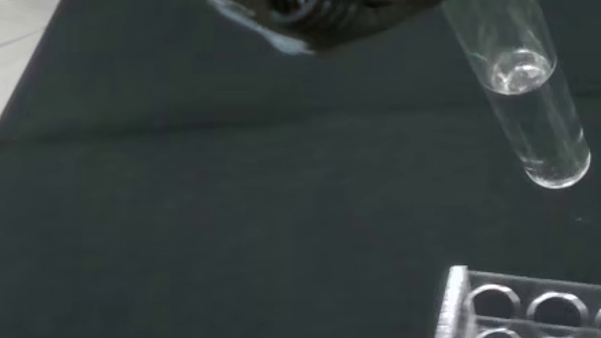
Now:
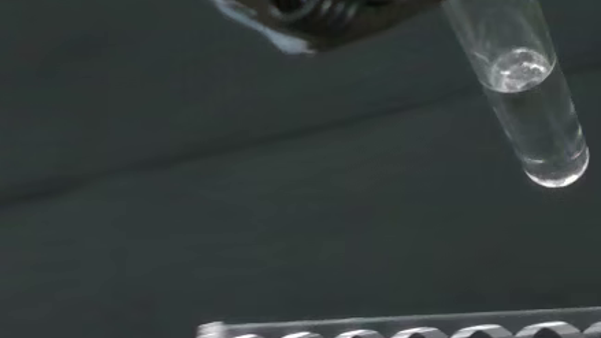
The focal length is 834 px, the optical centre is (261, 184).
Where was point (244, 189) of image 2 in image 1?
[466, 148]
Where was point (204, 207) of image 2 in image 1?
[421, 160]
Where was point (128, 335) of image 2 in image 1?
[330, 273]
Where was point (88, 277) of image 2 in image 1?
[293, 210]
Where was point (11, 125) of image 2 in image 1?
[226, 53]
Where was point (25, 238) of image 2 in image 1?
[231, 163]
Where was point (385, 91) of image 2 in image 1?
out of view
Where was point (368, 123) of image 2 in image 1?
out of view
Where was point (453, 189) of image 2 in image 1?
out of view
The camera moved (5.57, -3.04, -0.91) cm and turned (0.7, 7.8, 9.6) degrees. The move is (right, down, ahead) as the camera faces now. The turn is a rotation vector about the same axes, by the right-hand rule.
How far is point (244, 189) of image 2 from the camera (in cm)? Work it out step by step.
In image 1: (466, 148)
Lens distortion: small
Corrected for the turn = (466, 148) rotated by (-0.7, -7.8, -9.6) degrees = (341, 135)
Parallax in x = 341 - 244 = 97 px
Pixels from centre = 341 - 261 = 80 px
Depth = (focal length * move right - pixels from centre * move ahead) / parallax = (834 * 5.57 - 80 * (-0.91)) / 97 = (4645.38 - (-72.8)) / 97 = 4718.18 / 97 = 48.6 cm
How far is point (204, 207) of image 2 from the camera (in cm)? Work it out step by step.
In image 1: (421, 160)
Lens distortion: small
Corrected for the turn = (421, 160) rotated by (-0.7, -7.8, -9.6) degrees = (301, 154)
Parallax in x = 301 - 204 = 97 px
Pixels from centre = 301 - 261 = 40 px
Depth = (focal length * move right - pixels from centre * move ahead) / parallax = (834 * 5.57 - 40 * (-0.91)) / 97 = (4645.38 - (-36.4)) / 97 = 4681.78 / 97 = 48.3 cm
